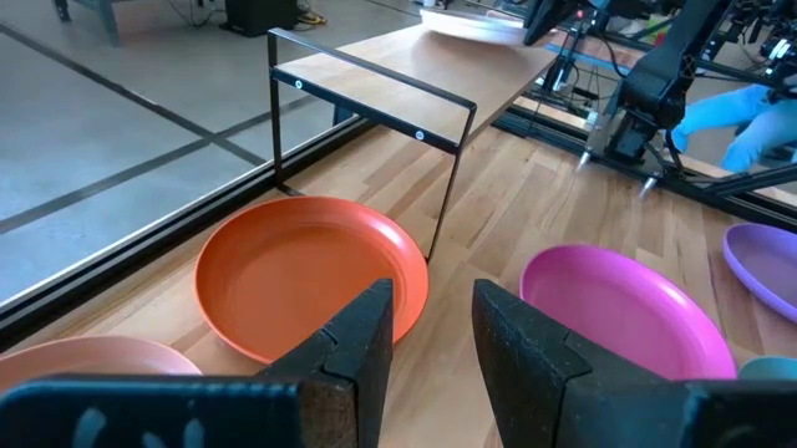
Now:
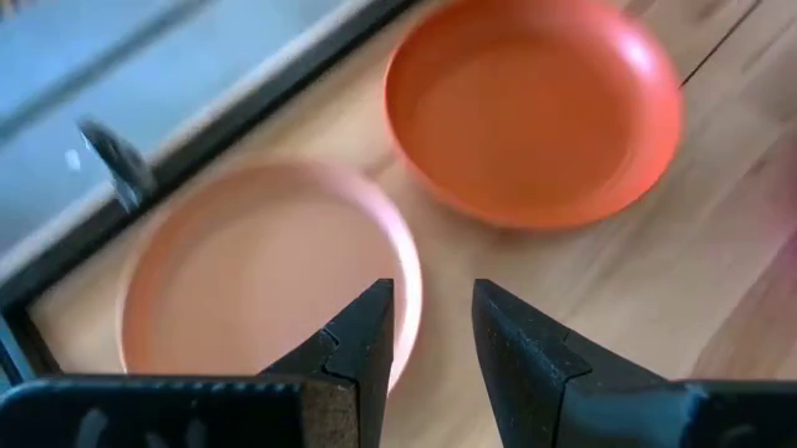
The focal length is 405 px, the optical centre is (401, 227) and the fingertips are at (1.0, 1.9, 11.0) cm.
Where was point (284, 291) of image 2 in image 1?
out of view
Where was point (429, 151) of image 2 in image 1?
[236, 321]
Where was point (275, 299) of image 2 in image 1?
out of view
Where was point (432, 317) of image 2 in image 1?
out of view
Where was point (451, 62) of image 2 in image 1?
[254, 252]
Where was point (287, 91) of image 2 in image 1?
[94, 283]
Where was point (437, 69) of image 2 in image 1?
[242, 257]
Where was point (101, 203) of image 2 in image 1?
out of view
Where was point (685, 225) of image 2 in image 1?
[449, 355]
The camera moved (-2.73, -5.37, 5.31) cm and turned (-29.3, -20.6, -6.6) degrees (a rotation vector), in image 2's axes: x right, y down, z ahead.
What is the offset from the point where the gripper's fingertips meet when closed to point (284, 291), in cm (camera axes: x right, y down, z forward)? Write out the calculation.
In image 1: out of view, so can't triangulate
Estimated depth ≈ 26.5 cm
Right of the camera = (x − centre x) × depth / focal length = (284 − 401) × 26.5 / 405 = -7.7 cm
Down from the camera = (y − centre y) × depth / focal length = (291 − 227) × 26.5 / 405 = 4.2 cm
From the fingertips = (right, down, depth) − fingertips = (-7.7, 4.2, 26.5) − (1.0, 1.9, 11.0) = (-8.7, 2.3, 15.5) cm
Would closing now pinch that exact spot? no
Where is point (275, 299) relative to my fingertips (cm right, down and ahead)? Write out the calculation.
In image 1: out of view, so can't triangulate
Estimated depth ≈ 26.3 cm
Right of the camera = (x − centre x) × depth / focal length = (275 − 401) × 26.3 / 405 = -8.2 cm
Down from the camera = (y − centre y) × depth / focal length = (299 − 227) × 26.3 / 405 = 4.7 cm
From the fingertips = (right, down, depth) − fingertips = (-8.2, 4.7, 26.3) − (1.0, 1.9, 11.0) = (-9.2, 2.8, 15.3) cm
Would closing now pinch that exact spot? no
